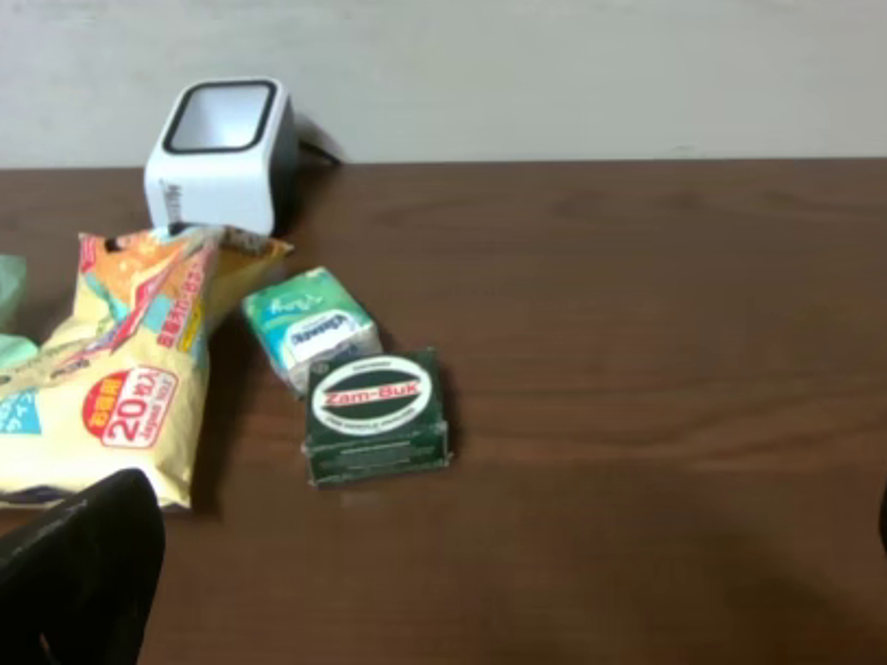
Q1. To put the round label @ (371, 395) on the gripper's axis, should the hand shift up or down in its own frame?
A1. down

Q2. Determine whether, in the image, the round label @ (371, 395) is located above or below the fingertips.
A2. above

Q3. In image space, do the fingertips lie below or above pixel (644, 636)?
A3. above

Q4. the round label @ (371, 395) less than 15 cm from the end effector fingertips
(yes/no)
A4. no

